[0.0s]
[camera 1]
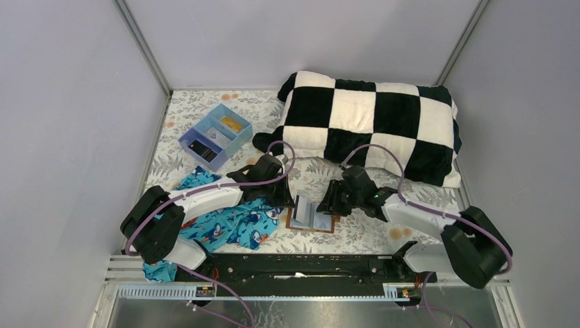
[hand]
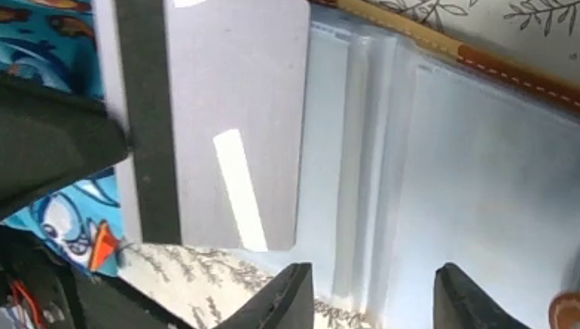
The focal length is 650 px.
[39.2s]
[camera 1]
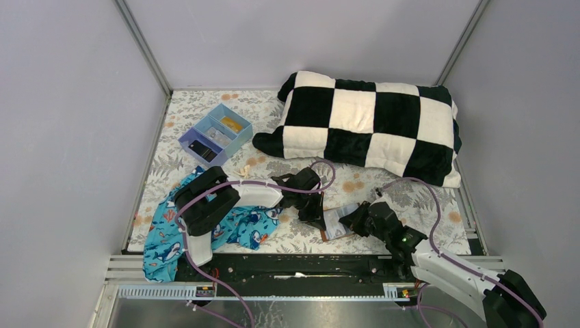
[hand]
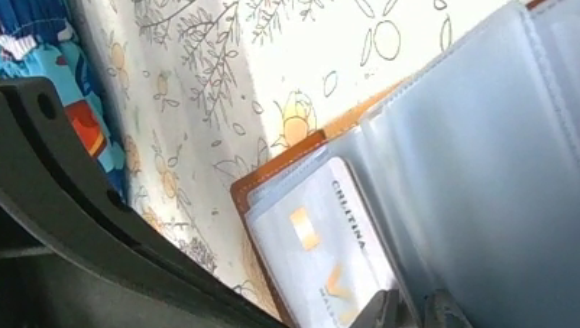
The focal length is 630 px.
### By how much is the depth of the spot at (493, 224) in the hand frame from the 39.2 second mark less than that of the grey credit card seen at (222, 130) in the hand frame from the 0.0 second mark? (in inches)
2.6 inches.

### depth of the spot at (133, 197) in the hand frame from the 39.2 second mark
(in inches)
12.4 inches.

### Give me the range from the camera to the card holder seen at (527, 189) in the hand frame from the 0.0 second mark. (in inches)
5.7 inches.

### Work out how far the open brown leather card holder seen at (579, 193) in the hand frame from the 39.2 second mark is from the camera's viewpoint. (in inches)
4.1 inches.

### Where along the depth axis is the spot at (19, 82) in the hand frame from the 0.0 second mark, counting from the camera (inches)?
7.1 inches.

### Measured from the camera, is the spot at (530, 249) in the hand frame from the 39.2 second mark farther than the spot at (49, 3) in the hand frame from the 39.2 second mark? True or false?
False.

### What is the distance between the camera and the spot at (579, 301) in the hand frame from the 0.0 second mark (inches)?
5.3 inches.

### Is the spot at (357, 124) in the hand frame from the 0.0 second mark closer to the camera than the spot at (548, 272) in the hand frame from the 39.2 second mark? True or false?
False.

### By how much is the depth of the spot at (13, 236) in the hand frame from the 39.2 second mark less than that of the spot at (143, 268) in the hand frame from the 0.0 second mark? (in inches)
6.6 inches.

